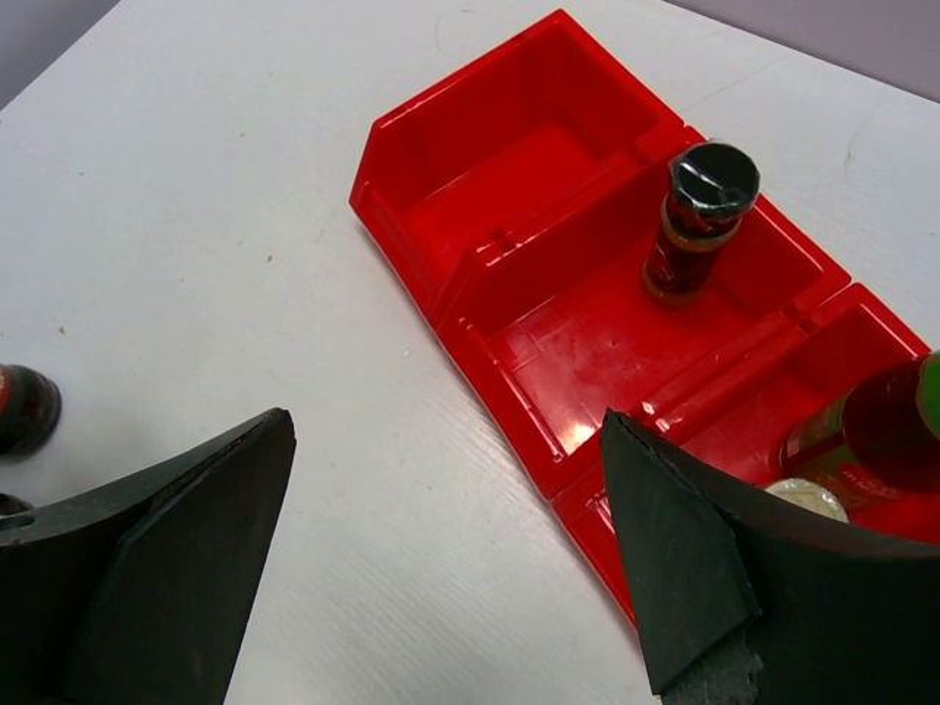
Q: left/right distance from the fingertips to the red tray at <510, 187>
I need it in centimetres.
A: right 3.3 cm
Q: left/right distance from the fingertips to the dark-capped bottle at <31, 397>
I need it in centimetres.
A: left 29.6 cm
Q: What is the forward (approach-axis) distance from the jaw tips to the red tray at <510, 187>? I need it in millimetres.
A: 272 mm
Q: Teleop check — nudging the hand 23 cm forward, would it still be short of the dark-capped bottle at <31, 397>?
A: no
